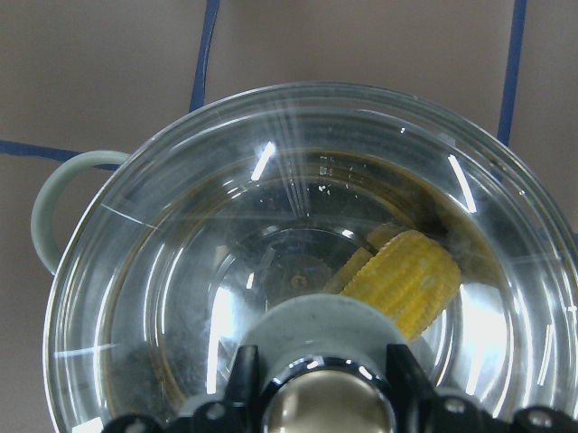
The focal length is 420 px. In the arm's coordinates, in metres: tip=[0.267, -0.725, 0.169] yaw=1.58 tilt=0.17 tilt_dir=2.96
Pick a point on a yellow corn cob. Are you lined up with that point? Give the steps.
Yellow corn cob: pixel (410, 281)
Going straight down, the gripper lands at: (321, 367)
Gap right in the picture ≈ 0.057 m
Gap up in the picture ≈ 0.023 m
Picture right, in the arm's axes = (cos(yaw), sin(yaw)) = (cos(1.58), sin(1.58)) = (-0.009, 1.000)
Picture up, in the arm's axes = (-sin(yaw), cos(yaw)) = (-1.000, -0.009)
Move = gap right × picture right + gap up × picture up = 0.057 × (-0.009, 1.000) + 0.023 × (-1.000, -0.009) = (-0.024, 0.057) m
New position = tip + move = (0.267, -0.725) + (-0.024, 0.057) = (0.243, -0.668) m
Distance to move = √((-0.024)² + 0.057²) = 0.062 m
Lined up (within 0.02 m)? 0.062 ≥ 0.02, so no
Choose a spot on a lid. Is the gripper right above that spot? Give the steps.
Lid: pixel (208, 253)
Going straight down, the gripper lands at: (321, 367)
Gap right in the picture ≈ -0.061 m
Gap up in the picture ≈ 0.042 m
Picture right, in the arm's axes = (cos(yaw), sin(yaw)) = (cos(1.58), sin(1.58)) = (-0.009, 1.000)
Picture up, in the arm's axes = (-sin(yaw), cos(yaw)) = (-1.000, -0.009)
Move = gap right × picture right + gap up × picture up = -0.061 × (-0.009, 1.000) + 0.042 × (-1.000, -0.009) = (-0.041, -0.061) m
New position = tip + move = (0.267, -0.725) + (-0.041, -0.061) = (0.226, -0.786) m
Distance to move = √((-0.041)² + (-0.061)²) = 0.073 m
Lined up (within 0.02 m)? 0.073 ≥ 0.02, so no
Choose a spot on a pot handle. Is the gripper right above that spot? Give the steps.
Pot handle: pixel (49, 253)
Going straight down, the gripper lands at: (321, 367)
Gap right in the picture ≈ -0.126 m
Gap up in the picture ≈ 0.045 m
Picture right, in the arm's axes = (cos(yaw), sin(yaw)) = (cos(1.58), sin(1.58)) = (-0.009, 1.000)
Picture up, in the arm's axes = (-sin(yaw), cos(yaw)) = (-1.000, -0.009)
Move = gap right × picture right + gap up × picture up = -0.126 × (-0.009, 1.000) + 0.045 × (-1.000, -0.009) = (-0.044, -0.126) m
New position = tip + move = (0.267, -0.725) + (-0.044, -0.126) = (0.223, -0.851) m
Distance to move = √((-0.044)² + (-0.126)²) = 0.133 m
Lined up (within 0.02 m)? 0.133 ≥ 0.02, so no
